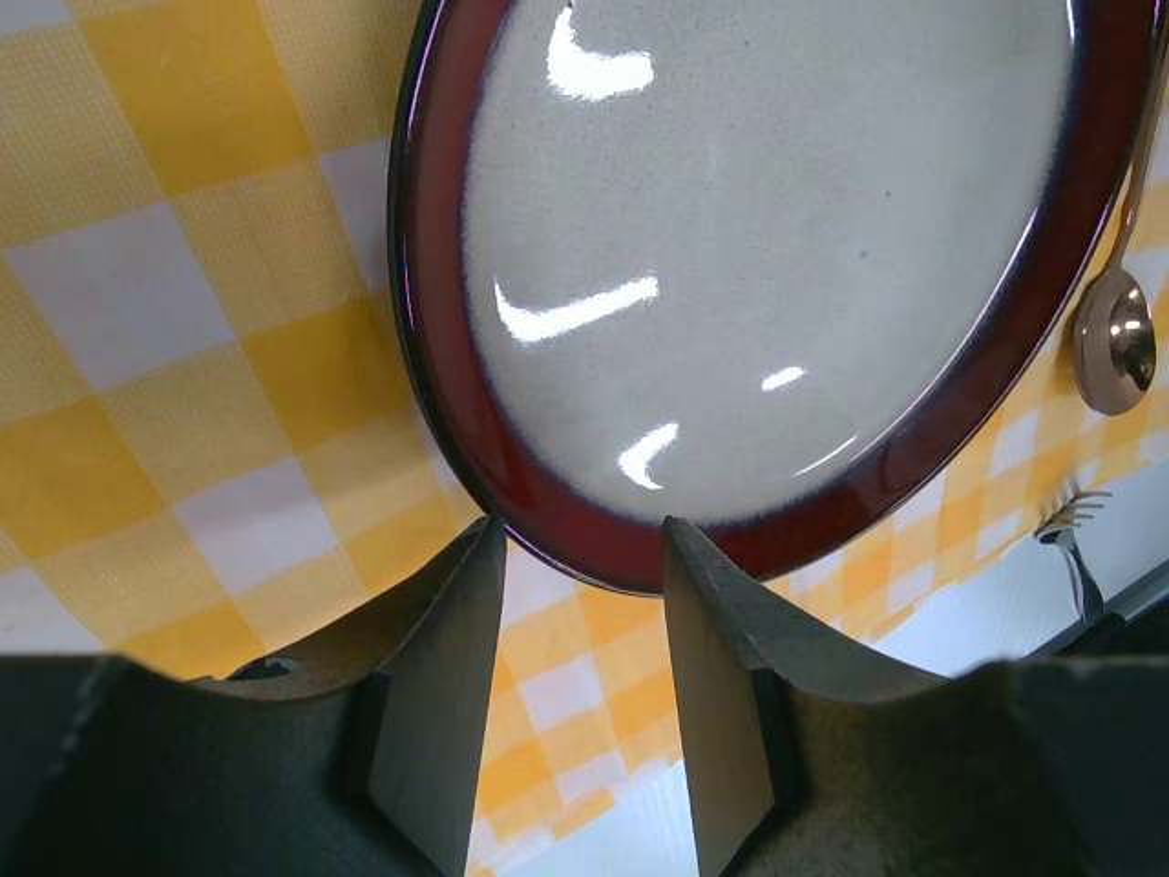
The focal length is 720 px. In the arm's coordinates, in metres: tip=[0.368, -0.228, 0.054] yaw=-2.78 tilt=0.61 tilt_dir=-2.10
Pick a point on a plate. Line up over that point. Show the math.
Plate: at (733, 260)
Where the gripper would land: (538, 483)
Gap right in the picture ≈ 0.053 m
Gap up in the picture ≈ 0.044 m
Picture right, in the arm's axes = (cos(yaw), sin(yaw)) = (cos(-2.78), sin(-2.78)) = (-0.935, -0.354)
Picture up, in the arm's axes = (-sin(yaw), cos(yaw)) = (0.354, -0.935)
Move = gap right × picture right + gap up × picture up = 0.053 × (-0.935, -0.354) + 0.044 × (0.354, -0.935) = (-0.034, -0.060) m
Target = tip + move = (0.368, -0.228) + (-0.034, -0.060) = (0.334, -0.288) m
Distance to move = √((-0.034)² + (-0.060)²) = 0.069 m
Lined up before the move (within 0.02 m)? 0.069 ≥ 0.02, so no
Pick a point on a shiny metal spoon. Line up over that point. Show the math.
Shiny metal spoon: at (1115, 355)
Where the gripper would land: (538, 483)
Gap right in the picture ≈ 0.233 m
Gap up in the picture ≈ -0.012 m, after correcting for the viewing angle (in raw pixels, the point is above the landing spot)
Picture right, in the arm's axes = (cos(yaw), sin(yaw)) = (cos(-2.78), sin(-2.78)) = (-0.935, -0.354)
Picture up, in the arm's axes = (-sin(yaw), cos(yaw)) = (0.354, -0.935)
Move = gap right × picture right + gap up × picture up = 0.233 × (-0.935, -0.354) + (-0.012) × (0.354, -0.935) = (-0.222, -0.071) m
Target = tip + move = (0.368, -0.228) + (-0.222, -0.071) = (0.146, -0.299) m
Distance to move = √((-0.222)² + (-0.071)²) = 0.233 m
Lined up before the move (within 0.02 m)? 0.233 ≥ 0.02, so no
